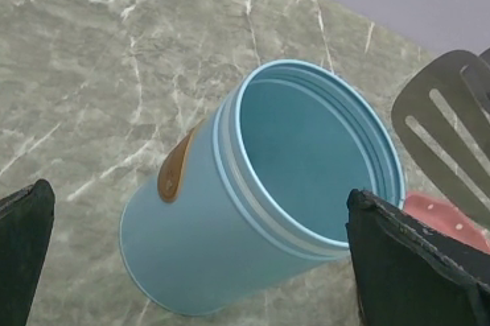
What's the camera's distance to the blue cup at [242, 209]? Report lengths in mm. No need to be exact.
Depth: 241 millimetres.
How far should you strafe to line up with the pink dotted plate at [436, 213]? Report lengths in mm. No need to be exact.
I'd say 218 millimetres to the right.
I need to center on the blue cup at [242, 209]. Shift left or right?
Right!
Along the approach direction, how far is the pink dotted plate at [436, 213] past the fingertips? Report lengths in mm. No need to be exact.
186 millimetres in the pointing direction.
